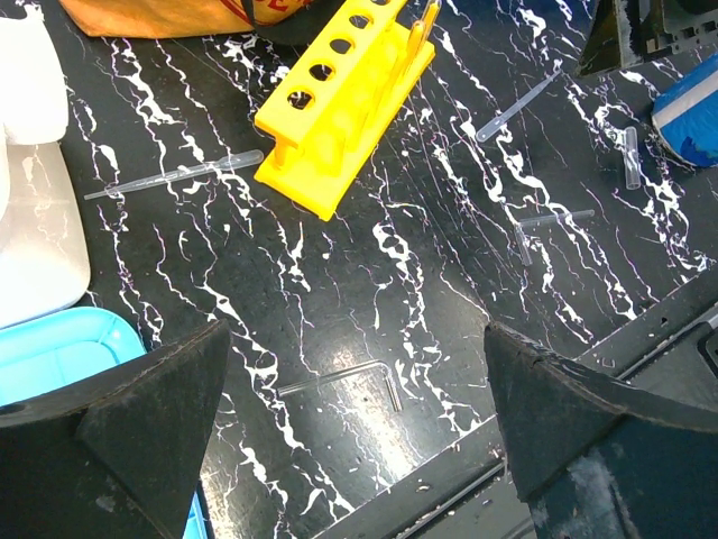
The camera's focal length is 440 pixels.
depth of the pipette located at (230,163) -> 0.401 m
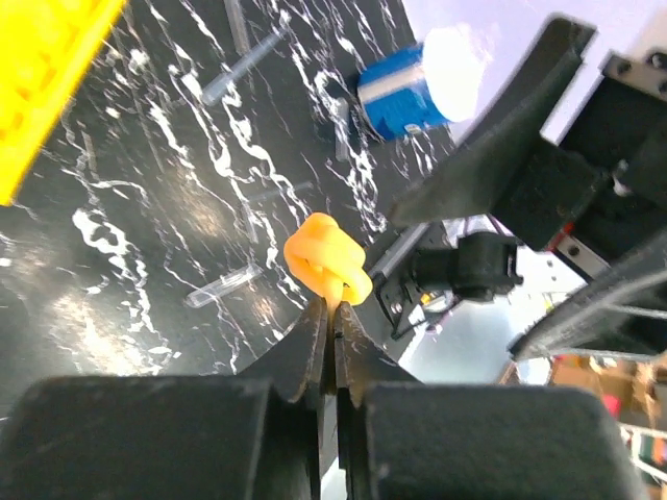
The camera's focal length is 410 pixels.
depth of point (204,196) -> 0.374 m
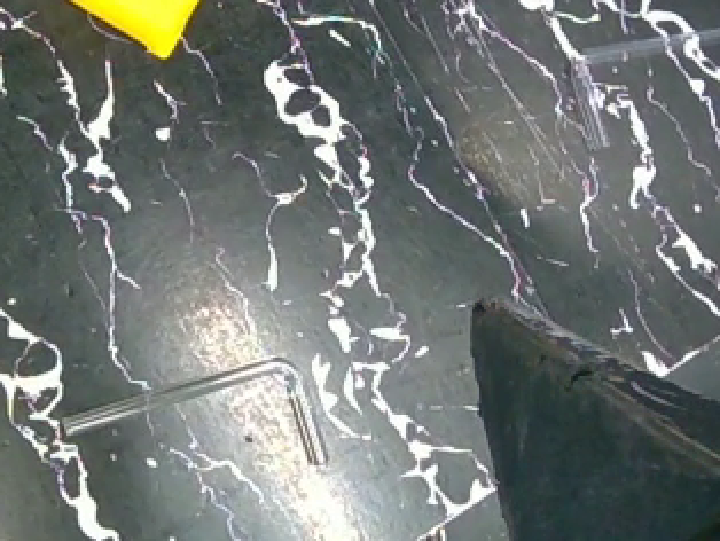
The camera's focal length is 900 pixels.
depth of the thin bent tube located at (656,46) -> 0.442 m
